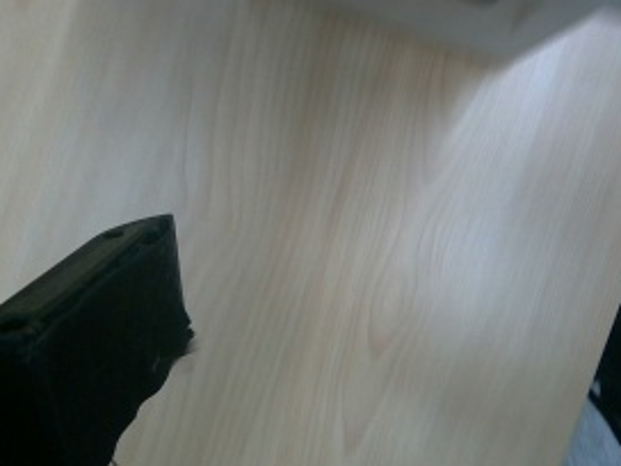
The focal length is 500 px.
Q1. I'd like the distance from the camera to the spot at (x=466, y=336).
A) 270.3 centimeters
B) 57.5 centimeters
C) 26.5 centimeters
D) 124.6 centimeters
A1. C

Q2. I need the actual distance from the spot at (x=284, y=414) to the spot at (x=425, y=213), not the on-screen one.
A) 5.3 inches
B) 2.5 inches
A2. A

